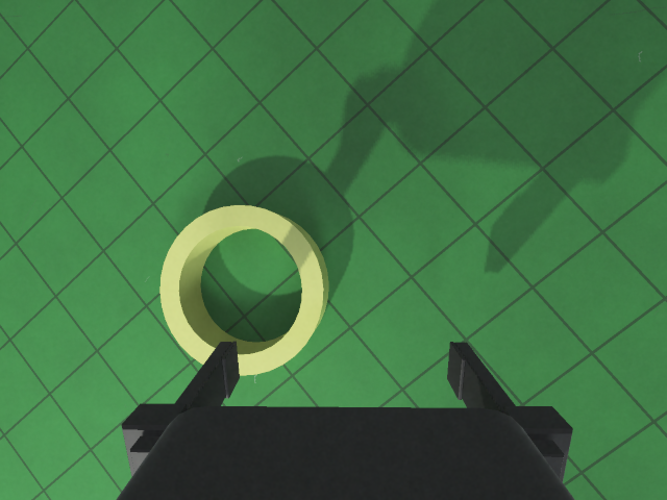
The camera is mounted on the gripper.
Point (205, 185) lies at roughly 20.8 centimetres from the camera.
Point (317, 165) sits 19.9 centimetres from the camera.
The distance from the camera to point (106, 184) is 21.6 centimetres.
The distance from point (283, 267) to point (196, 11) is 18.4 centimetres.
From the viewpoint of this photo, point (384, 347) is 19.4 centimetres away.
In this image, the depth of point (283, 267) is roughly 20.2 centimetres.
